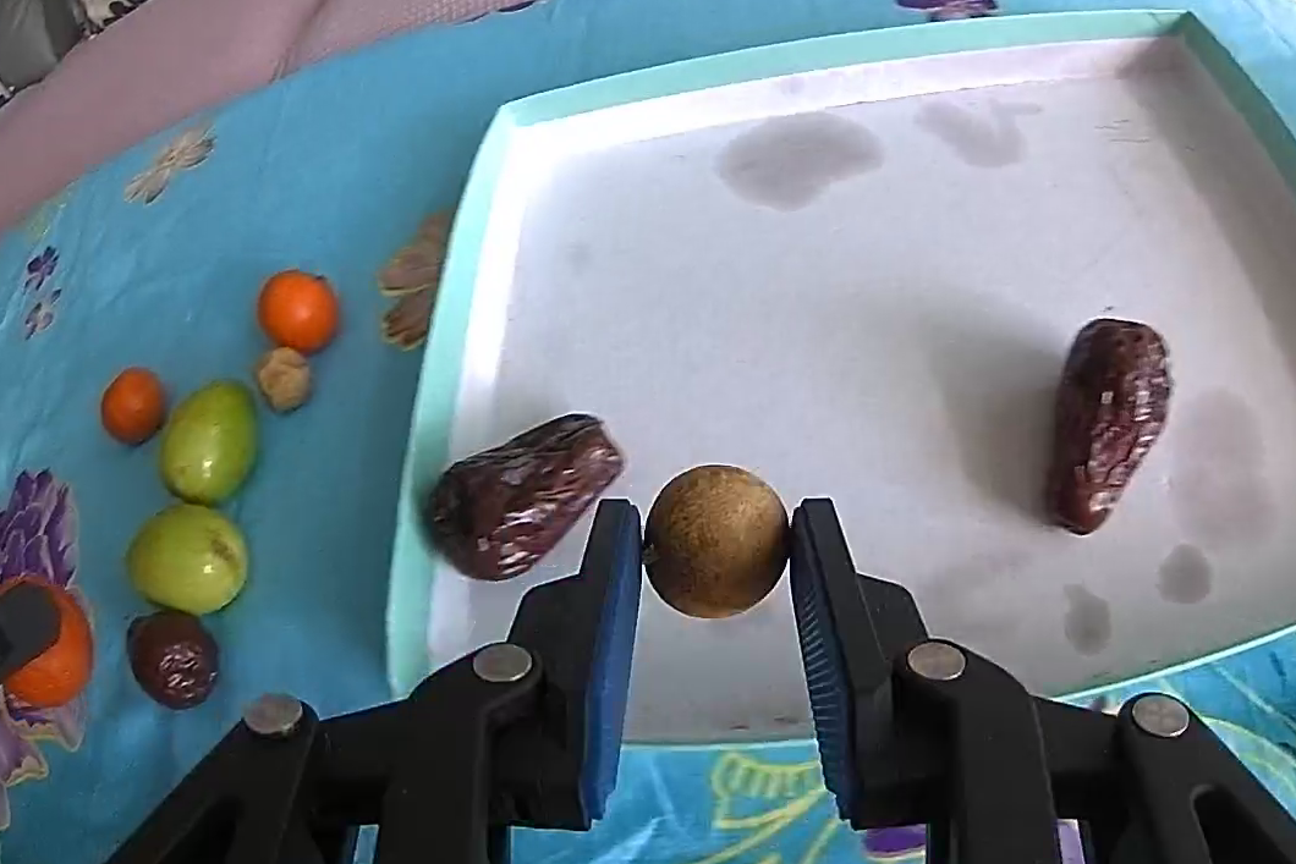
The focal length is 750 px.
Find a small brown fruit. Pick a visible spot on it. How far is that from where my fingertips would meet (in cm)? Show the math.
Where the fingertips would meet: at (713, 535), depth ≈ 12.9 cm
Small brown fruit: at (713, 545), depth ≈ 11.4 cm
Forward = object depth - fingertip depth = 11.4 - 12.9 = -1.5 cm
Right of the fingertips ≈ 0.0 cm
Down from the fingertips ≈ -0.3 cm
Total distance = sqrt(forward^2 + right^2 + down^2) = sqrt((-1.5)^2 + 0.0^2 + (-0.3)^2) = 1.5 cm
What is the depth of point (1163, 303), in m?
0.204
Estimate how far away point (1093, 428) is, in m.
0.164
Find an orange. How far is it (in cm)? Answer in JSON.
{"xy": [298, 302], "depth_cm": 25.9}
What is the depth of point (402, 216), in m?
0.310
